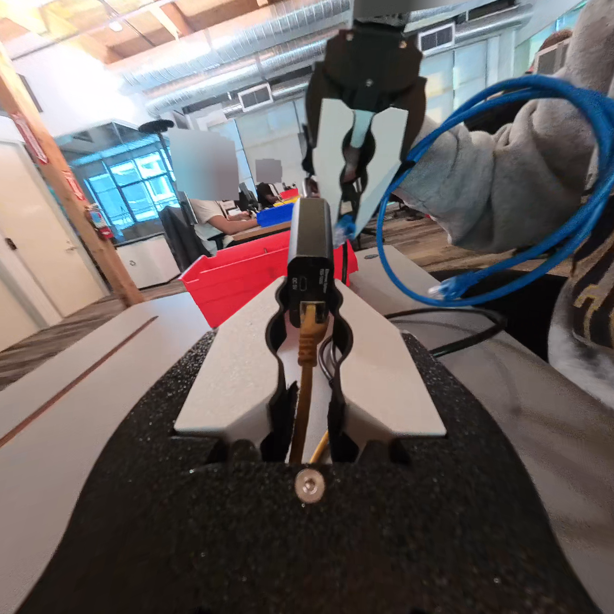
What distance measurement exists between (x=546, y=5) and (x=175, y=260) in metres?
7.50

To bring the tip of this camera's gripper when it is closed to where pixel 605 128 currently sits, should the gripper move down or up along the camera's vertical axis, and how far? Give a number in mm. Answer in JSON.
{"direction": "up", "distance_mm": 89}

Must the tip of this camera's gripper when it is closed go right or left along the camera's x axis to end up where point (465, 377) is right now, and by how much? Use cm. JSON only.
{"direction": "right", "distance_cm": 13.9}

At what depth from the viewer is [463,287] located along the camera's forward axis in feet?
1.02

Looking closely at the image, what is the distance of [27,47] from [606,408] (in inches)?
222.11

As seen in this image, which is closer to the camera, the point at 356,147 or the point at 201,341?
the point at 201,341

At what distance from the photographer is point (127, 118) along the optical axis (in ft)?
13.21

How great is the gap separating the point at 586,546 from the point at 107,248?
4.02m

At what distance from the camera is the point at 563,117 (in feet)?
0.84

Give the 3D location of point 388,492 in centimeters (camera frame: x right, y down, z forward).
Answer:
(1.5, 3.5, 4.9)

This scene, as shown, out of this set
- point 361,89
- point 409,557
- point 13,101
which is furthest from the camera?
point 13,101

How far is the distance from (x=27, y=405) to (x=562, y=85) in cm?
66.3

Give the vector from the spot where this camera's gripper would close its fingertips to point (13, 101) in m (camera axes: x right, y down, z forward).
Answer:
(-2.810, -1.955, 2.318)

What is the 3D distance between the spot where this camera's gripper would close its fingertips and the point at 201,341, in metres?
0.08

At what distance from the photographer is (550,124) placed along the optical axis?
0.27 meters

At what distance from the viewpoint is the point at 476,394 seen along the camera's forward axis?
209mm

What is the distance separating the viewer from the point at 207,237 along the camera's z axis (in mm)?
2022

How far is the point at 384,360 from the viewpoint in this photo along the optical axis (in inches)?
3.27

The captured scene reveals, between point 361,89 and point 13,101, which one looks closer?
point 361,89

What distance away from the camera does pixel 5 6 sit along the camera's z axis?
2.29m

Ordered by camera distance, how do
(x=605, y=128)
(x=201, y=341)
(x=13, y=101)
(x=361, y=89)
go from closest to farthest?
(x=201, y=341), (x=605, y=128), (x=361, y=89), (x=13, y=101)

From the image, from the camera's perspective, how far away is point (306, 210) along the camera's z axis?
130 mm

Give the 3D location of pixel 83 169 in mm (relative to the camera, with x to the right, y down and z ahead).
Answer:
(-4096, -2522, 4730)

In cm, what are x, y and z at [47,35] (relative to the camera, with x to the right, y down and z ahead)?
(-302.5, -316.6, 300.3)

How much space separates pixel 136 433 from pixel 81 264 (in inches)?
220.42

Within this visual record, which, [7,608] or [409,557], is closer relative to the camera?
[409,557]

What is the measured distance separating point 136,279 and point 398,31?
498.3 cm
